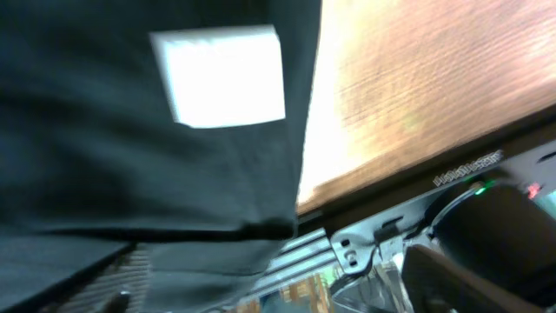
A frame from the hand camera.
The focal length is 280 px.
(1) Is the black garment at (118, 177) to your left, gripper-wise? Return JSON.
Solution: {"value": true}
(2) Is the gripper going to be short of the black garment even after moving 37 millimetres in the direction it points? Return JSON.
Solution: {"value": true}
